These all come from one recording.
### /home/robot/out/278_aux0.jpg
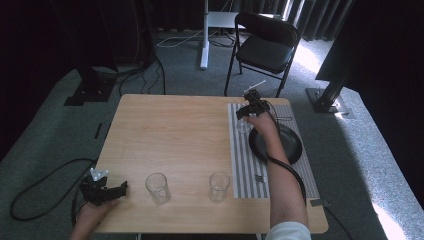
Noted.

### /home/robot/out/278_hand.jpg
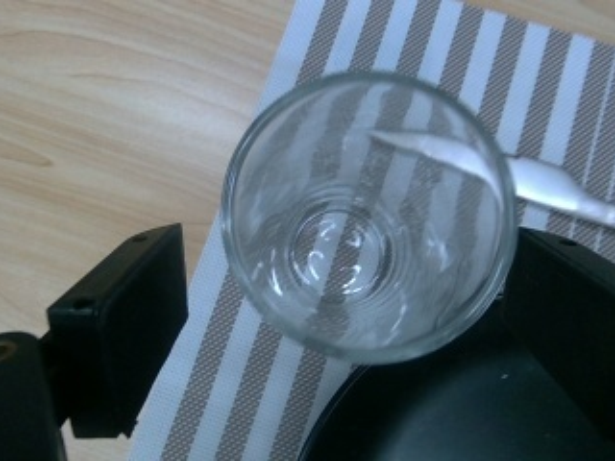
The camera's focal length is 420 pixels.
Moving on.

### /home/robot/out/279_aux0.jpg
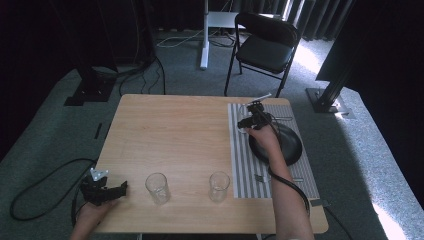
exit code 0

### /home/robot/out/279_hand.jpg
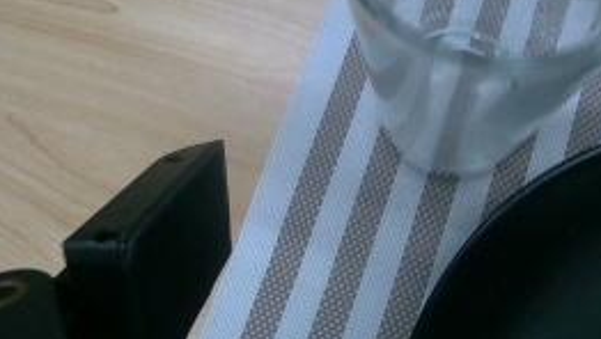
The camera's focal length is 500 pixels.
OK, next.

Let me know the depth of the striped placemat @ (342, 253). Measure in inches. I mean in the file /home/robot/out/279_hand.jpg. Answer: 7.2 inches
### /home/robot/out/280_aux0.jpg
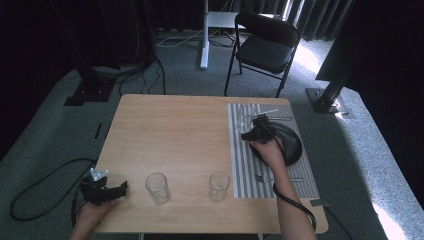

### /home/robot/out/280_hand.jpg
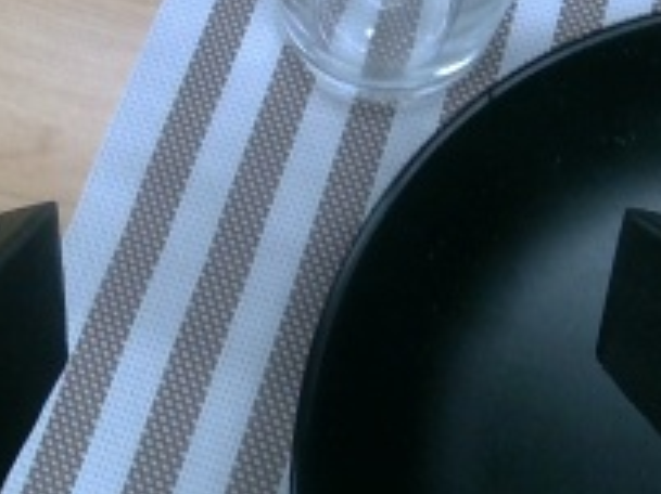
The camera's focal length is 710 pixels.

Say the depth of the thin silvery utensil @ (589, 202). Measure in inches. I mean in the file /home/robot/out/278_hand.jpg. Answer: 7.6 inches
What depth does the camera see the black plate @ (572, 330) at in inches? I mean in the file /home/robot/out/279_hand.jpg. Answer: 6.1 inches
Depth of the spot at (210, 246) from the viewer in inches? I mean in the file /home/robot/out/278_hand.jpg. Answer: 7.7 inches
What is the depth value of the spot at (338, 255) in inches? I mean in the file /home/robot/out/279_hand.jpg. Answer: 7.2 inches
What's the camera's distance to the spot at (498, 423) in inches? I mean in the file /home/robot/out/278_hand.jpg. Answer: 7.0 inches
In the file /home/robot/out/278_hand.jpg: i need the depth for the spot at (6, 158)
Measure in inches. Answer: 8.1 inches
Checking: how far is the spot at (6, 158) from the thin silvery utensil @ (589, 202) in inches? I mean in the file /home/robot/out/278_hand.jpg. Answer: 11.1 inches
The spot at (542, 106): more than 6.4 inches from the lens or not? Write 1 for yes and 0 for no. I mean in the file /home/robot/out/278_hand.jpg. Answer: 1
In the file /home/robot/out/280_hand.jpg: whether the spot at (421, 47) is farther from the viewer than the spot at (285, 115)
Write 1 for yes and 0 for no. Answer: 0
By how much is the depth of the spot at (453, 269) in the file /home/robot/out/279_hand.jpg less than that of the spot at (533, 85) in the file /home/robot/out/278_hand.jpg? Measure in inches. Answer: 2.4 inches
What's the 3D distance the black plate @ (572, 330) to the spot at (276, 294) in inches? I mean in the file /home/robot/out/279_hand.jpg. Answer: 4.0 inches
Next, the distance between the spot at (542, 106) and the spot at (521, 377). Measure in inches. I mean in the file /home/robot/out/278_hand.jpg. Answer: 5.1 inches
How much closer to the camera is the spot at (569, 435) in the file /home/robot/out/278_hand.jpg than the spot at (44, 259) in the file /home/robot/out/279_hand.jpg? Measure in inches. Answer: 1.2 inches
